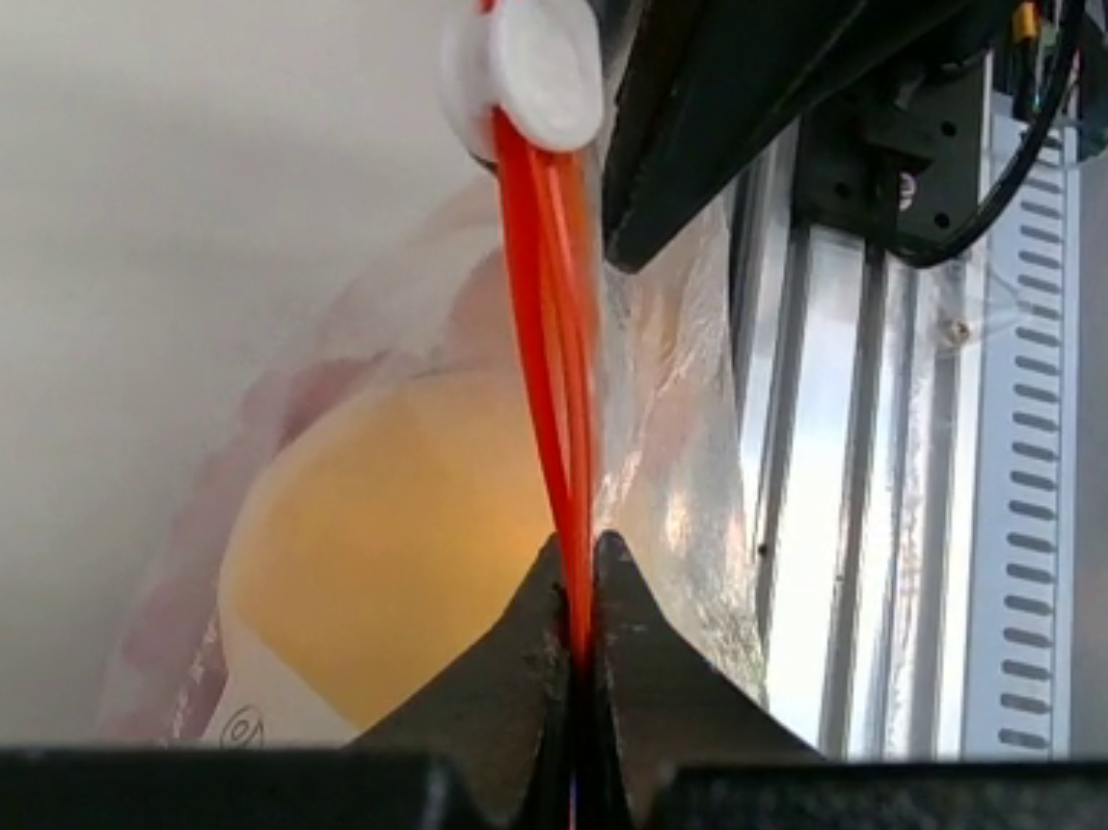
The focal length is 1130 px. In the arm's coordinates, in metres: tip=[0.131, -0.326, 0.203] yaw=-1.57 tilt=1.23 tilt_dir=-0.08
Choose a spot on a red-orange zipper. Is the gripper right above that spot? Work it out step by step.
Red-orange zipper: pixel (551, 299)
Where the gripper would land: (429, 702)
Gap right in the image ≈ -0.012 m (measured in the arm's xy plane; from this camera angle, the point appears right of the landing spot)
Gap up in the image ≈ 0.019 m
Image right, in the arm's axes = (cos(yaw), sin(yaw)) = (cos(-1.57), sin(-1.57)) = (0.001, -1.000)
Image up, in the arm's axes = (-sin(yaw), cos(yaw)) = (1.000, 0.001)
Move = gap right × image right + gap up × image up = -0.012 × (0.001, -1.000) + 0.019 × (1.000, 0.001) = (0.019, 0.012) m
Target = tip + move = (0.131, -0.326) + (0.019, 0.012) = (0.150, -0.314) m
Length of the move = √(0.019² + 0.012²) = 0.022 m
Lined up (within 0.02 m)? 0.022 ≥ 0.02, so no
